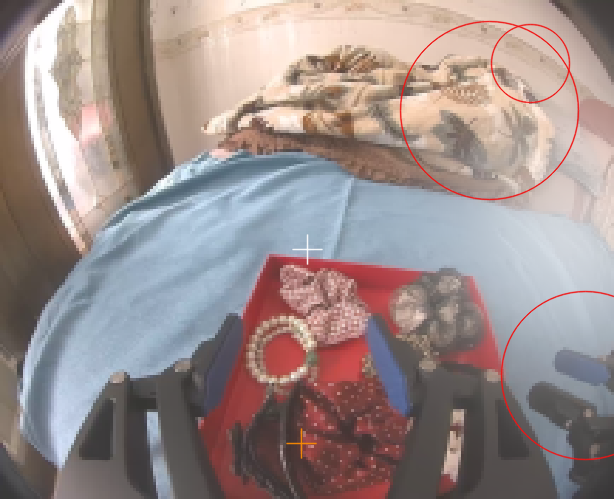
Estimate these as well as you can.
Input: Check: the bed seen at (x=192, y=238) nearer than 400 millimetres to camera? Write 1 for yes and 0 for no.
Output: 1
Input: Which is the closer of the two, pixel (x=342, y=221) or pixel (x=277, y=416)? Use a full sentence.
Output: Of pixel (x=342, y=221) and pixel (x=277, y=416), the lower depth value goes to pixel (x=277, y=416).
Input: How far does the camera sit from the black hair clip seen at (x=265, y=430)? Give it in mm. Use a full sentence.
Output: From the lens, the black hair clip seen at (x=265, y=430) is about 115 millimetres away.
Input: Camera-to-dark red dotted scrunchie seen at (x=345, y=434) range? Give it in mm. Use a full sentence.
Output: The z-distance from the camera to the dark red dotted scrunchie seen at (x=345, y=434) is 116 millimetres.
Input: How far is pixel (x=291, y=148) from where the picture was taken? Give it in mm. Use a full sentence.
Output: The camera's distance to pixel (x=291, y=148) comes out to 543 millimetres.
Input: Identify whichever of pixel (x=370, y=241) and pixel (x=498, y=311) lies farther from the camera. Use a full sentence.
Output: Between pixel (x=370, y=241) and pixel (x=498, y=311), the greater distance from the camera belongs to pixel (x=370, y=241).
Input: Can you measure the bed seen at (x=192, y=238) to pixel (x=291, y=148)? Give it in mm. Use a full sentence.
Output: The real-world distance between the bed seen at (x=192, y=238) and pixel (x=291, y=148) is approximately 348 millimetres.
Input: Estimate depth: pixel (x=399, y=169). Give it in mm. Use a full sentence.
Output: Relative to the camera, pixel (x=399, y=169) sits at a depth of 470 millimetres.
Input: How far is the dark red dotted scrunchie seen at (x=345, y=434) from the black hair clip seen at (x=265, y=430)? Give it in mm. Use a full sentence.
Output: The black hair clip seen at (x=265, y=430) lies at a distance from the dark red dotted scrunchie seen at (x=345, y=434) of about 50 millimetres.
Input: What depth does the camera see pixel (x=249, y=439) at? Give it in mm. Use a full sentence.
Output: From where the picture was taken, pixel (x=249, y=439) is about 108 millimetres away.
